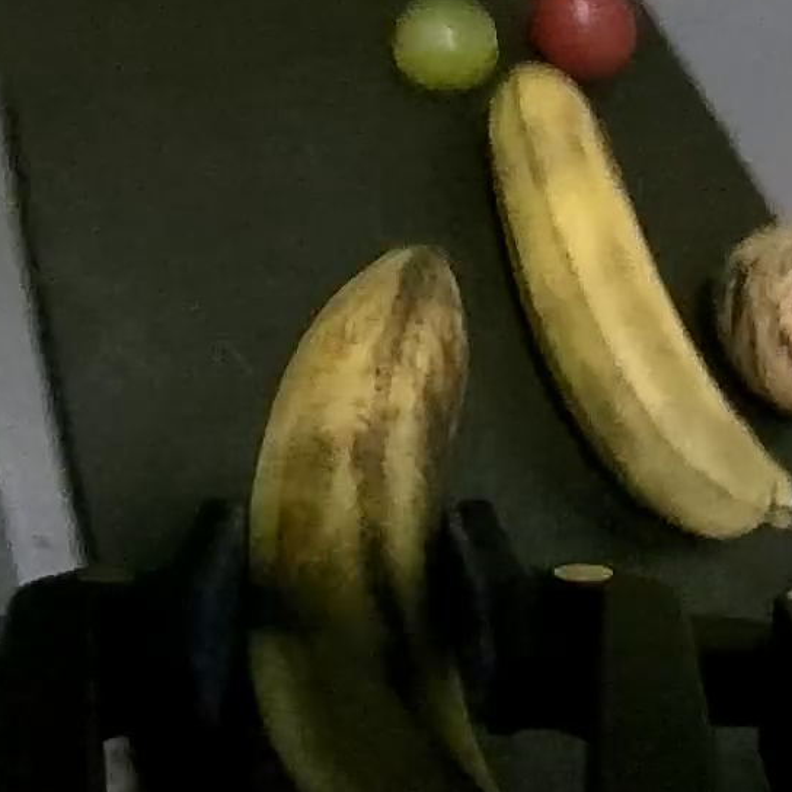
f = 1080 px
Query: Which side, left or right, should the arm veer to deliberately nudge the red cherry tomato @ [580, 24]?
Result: right
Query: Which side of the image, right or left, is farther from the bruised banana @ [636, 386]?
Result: left
